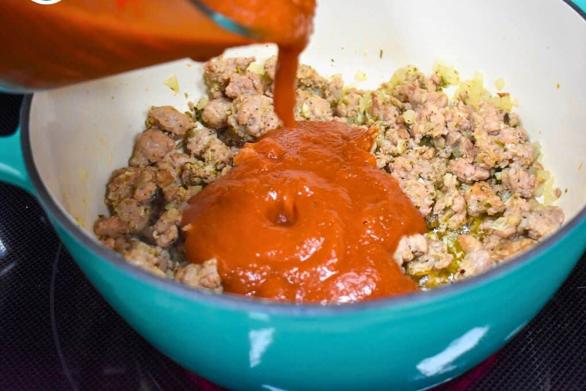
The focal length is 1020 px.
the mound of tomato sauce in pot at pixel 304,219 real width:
105 millimetres
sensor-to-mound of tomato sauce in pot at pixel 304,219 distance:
440 millimetres
